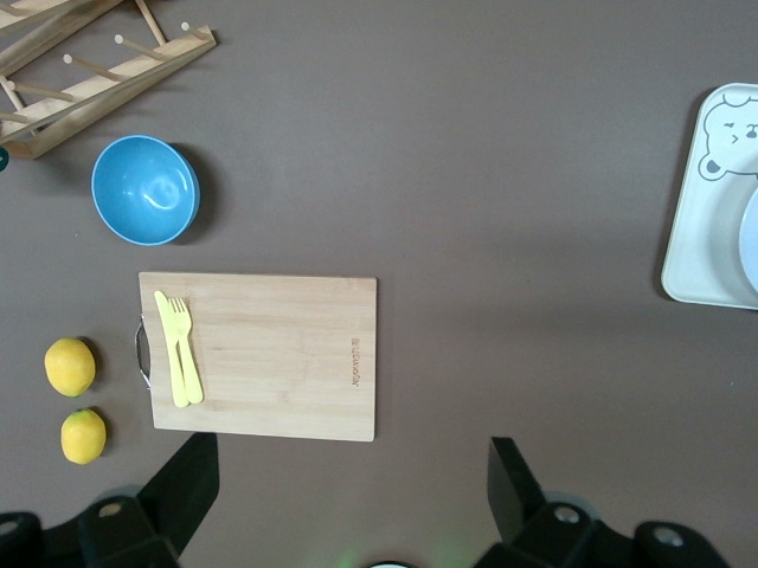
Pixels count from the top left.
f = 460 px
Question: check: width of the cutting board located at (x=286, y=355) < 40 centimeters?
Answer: Yes

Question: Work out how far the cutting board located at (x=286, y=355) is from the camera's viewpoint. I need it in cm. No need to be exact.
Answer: ~64 centimeters

